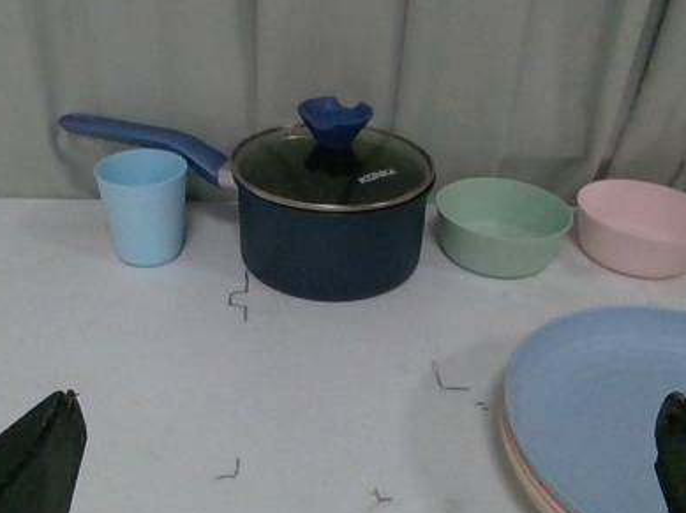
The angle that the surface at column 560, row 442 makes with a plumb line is 81°.
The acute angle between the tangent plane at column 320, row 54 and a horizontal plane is 83°.
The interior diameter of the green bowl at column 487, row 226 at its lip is 10.7 cm.
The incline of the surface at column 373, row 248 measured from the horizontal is 84°.
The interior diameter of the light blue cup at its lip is 6.5 cm.
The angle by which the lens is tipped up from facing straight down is 59°.
